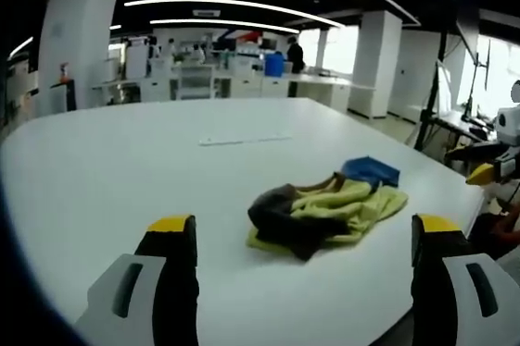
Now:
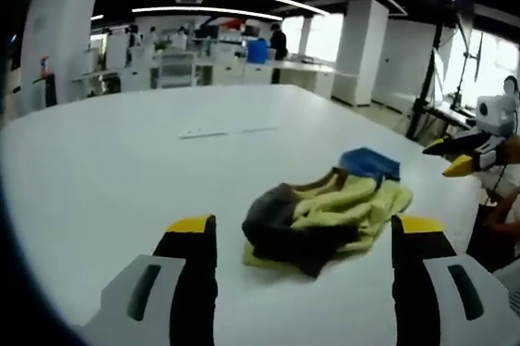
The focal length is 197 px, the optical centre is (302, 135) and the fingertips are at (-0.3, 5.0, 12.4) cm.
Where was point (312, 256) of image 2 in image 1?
[305, 243]
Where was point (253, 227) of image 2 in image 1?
[256, 213]
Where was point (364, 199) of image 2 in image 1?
[358, 199]
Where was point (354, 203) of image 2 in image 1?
[348, 202]
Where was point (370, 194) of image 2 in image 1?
[364, 196]
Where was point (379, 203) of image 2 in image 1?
[372, 203]
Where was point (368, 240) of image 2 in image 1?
[357, 235]
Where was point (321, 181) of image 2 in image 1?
[322, 184]
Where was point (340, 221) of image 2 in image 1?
[330, 215]
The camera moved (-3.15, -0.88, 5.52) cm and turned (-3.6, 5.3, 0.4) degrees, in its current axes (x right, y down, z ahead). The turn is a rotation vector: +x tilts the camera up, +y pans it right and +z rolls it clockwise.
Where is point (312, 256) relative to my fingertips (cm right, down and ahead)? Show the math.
Same point in image 1: (305, 243)
Lens distortion: too large to triangulate
Estimated depth ~ 20.5 cm
Right of the camera ~ 1.2 cm
Down from the camera ~ 14.6 cm
Offset = (right, down, depth) - fingertips = (1.2, 14.6, 20.5) - (-0.3, 5.0, 12.4) = (1.5, 9.6, 8.1) cm
Between the fingers? no
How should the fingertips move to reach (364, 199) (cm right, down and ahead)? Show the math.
Same point in image 1: (358, 199)
Lens distortion: small
Without the rotation = (358, 199) rotated by (3.6, -5.3, -0.4) degrees = (338, 184)
Parallax in x = 338 - 364 = -26 px
Pixels from centre = 338 - 302 = 36 px
Depth = (focal length * move right - pixels from centre * move ahead) / parallax = (197 * (-3.15) - 36 * 5.52) / (-26) = (-620.55 - 198.72) / (-26) = -819.27 / (-26) = 31.5 cm
Right of the camera ~ 10.6 cm
Down from the camera ~ 11.0 cm
Offset = (right, down, depth) - fingertips = (10.6, 11.0, 31.5) - (-0.3, 5.0, 12.4) = (10.9, 6.0, 19.1) cm
Between the fingers? no
